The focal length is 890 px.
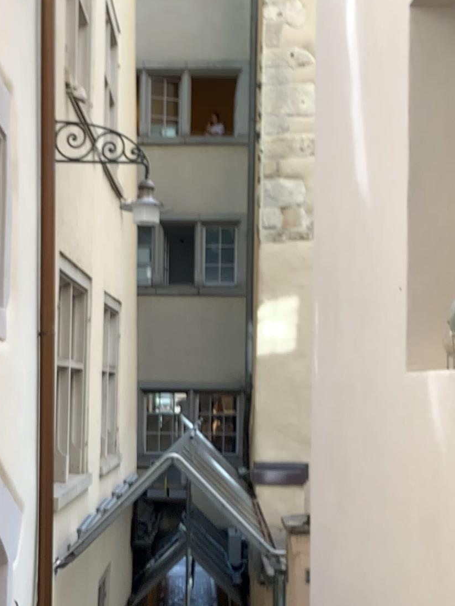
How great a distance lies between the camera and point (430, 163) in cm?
281

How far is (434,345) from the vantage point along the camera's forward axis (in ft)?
8.79

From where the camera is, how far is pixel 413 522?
271 centimetres

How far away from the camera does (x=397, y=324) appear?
3.03 metres

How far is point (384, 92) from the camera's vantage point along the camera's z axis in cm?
321

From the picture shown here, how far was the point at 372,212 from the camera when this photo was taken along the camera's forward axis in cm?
332

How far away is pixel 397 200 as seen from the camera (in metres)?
3.01
